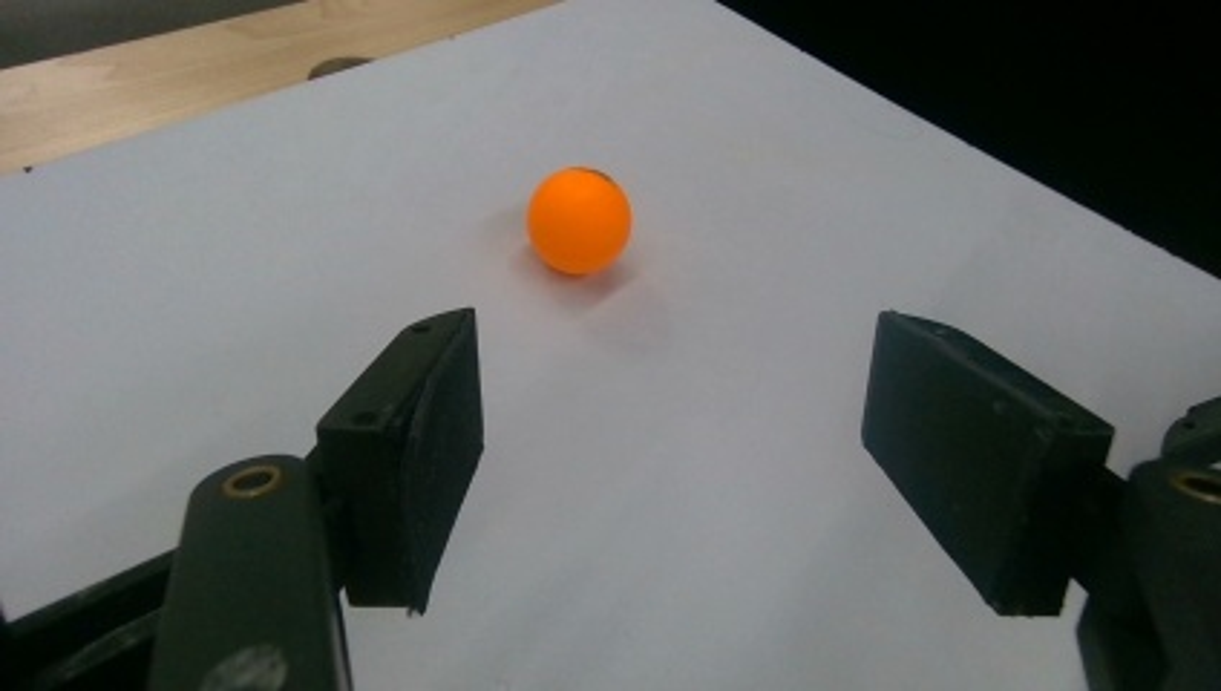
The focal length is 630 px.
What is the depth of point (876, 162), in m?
0.352
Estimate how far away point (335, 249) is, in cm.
23.6
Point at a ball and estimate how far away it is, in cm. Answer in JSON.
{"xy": [577, 220], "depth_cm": 22.8}
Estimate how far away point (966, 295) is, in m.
0.296
